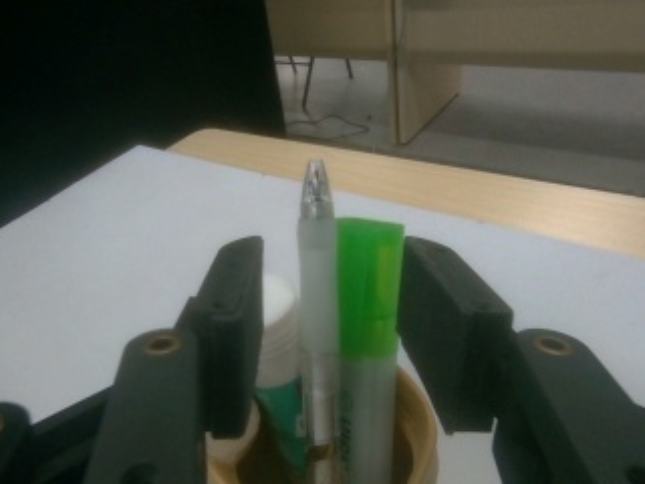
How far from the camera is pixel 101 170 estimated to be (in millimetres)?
472

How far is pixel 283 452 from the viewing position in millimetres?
147

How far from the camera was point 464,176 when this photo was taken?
1.323 feet

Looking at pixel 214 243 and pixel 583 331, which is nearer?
pixel 583 331

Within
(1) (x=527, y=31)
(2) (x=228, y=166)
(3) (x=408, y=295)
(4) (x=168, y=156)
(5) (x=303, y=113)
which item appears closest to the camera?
(3) (x=408, y=295)

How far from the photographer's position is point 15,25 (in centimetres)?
65.9

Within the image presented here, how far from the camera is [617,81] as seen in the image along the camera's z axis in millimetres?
2109

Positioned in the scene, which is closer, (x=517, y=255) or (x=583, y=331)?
(x=583, y=331)

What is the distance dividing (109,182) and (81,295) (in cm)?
17.3

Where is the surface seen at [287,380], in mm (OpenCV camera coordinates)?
(-11, 43, 136)

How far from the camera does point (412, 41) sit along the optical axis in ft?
5.232

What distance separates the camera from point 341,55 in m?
1.762

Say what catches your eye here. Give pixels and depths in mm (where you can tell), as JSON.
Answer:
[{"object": "green highlighter", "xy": [367, 293], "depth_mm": 114}, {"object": "clear pen", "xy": [317, 293]}, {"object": "white-capped glue stick", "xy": [277, 333], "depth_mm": 127}]

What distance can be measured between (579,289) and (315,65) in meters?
2.776

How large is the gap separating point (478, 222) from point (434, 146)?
163.3 centimetres

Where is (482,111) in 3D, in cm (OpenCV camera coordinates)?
(72.9, -59.5, 205.0)

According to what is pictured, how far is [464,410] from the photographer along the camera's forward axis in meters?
0.075

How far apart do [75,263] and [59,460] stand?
33.1 cm
